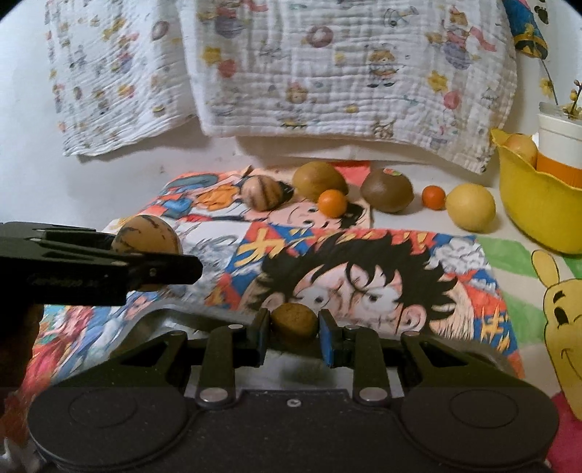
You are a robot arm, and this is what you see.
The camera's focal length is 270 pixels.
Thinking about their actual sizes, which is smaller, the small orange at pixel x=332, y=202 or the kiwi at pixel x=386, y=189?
the small orange

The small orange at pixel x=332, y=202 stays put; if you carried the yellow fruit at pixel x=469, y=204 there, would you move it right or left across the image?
left

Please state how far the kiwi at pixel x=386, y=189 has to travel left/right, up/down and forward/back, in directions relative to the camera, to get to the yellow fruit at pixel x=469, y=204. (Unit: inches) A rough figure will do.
3 inches to the right, then 1 inch down, then 2 inches back

